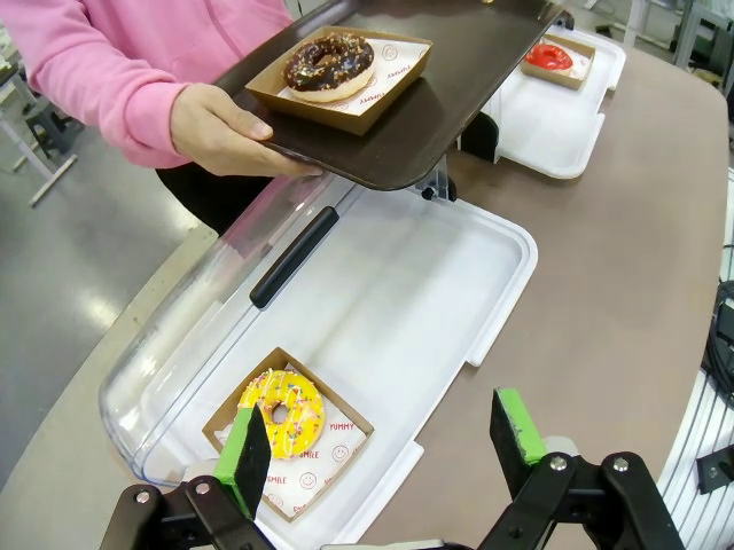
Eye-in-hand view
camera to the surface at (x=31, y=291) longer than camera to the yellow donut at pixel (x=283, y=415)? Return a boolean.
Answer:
True
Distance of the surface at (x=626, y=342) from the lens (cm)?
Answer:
41.5 centimetres.
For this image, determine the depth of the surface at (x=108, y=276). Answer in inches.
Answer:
69.7 inches.
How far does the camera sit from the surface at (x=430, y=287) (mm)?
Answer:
483 millimetres.
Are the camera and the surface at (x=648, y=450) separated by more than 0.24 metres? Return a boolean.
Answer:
True
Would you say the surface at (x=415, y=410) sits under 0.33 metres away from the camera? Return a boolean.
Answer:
False
